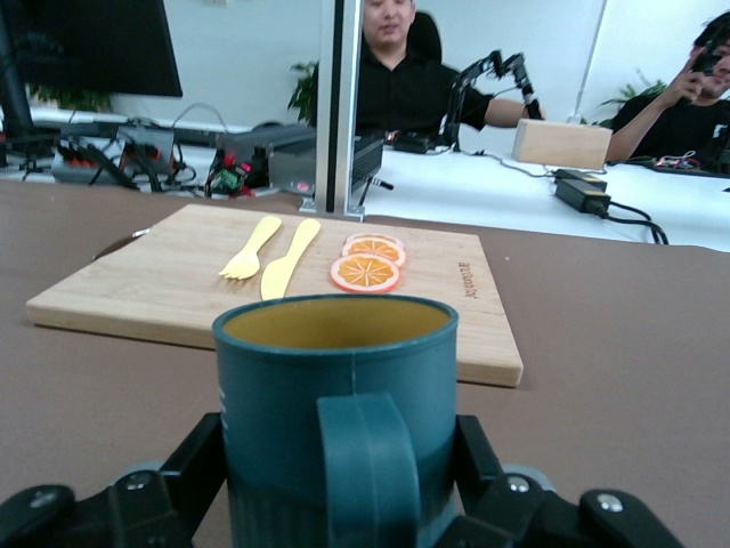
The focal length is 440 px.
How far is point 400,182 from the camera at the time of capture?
788 millimetres

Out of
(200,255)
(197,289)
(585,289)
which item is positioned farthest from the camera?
(585,289)

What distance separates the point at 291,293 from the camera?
12.95 inches

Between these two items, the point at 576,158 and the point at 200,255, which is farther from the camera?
the point at 576,158

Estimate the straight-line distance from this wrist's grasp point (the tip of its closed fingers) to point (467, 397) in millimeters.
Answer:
123

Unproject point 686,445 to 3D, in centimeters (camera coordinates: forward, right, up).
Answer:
(24.2, 17.6, -9.2)

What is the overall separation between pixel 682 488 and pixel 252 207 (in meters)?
0.497

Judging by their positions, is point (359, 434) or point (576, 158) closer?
point (359, 434)

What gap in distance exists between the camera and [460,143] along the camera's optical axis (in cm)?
127.3

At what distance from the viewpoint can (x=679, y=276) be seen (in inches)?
18.20

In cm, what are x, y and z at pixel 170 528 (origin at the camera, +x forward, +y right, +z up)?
(8.5, -3.9, -4.8)

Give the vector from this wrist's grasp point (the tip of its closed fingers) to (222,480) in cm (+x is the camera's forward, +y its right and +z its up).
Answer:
(-1.8, -3.8, -0.5)

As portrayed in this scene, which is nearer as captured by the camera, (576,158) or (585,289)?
(585,289)

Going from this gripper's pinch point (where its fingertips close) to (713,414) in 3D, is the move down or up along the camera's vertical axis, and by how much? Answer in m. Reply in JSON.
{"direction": "down", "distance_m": 0.021}

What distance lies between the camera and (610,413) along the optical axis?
0.261 metres

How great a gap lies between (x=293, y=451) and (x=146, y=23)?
88.1cm

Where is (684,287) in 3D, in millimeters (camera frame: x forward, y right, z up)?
(438, 317, -8)

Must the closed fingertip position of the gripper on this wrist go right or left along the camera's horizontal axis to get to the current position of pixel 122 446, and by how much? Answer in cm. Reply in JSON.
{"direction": "left", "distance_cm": 11.0}

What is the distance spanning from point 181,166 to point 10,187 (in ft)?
0.765

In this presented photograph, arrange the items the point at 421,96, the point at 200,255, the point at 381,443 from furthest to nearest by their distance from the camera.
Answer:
the point at 421,96, the point at 200,255, the point at 381,443

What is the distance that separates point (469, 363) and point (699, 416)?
0.142m

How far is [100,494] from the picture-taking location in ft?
0.366

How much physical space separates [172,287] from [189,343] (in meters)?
0.060

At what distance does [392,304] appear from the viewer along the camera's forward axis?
0.540 ft

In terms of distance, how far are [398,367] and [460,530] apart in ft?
0.127

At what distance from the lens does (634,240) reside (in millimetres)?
594

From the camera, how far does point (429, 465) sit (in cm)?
12.2
